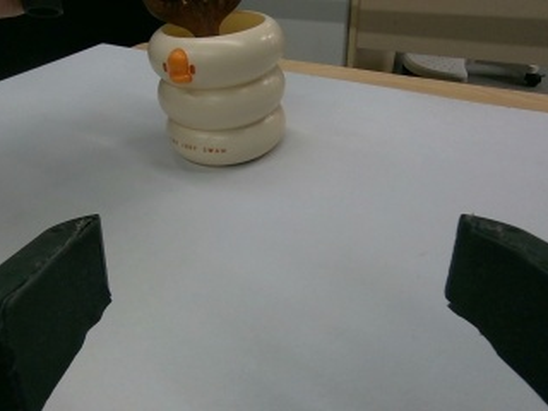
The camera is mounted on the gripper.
**Question:** Compute the norm of the vector from point (x=250, y=53) to point (x=300, y=279). I need it in mm. A rough figure will do.
**Answer:** 153 mm

**Question:** Need the farther of the cup at (x=226, y=137) and point (x=300, y=279) from the camera.
**Answer:** the cup at (x=226, y=137)

**Question:** Find which of point (x=286, y=151) and point (x=149, y=113) lies farther from the camera.
**Answer:** point (x=149, y=113)

**Question:** How far away does point (x=250, y=53) sit from the point where this was shot in mm? A rough figure will do.
**Answer:** 251 mm

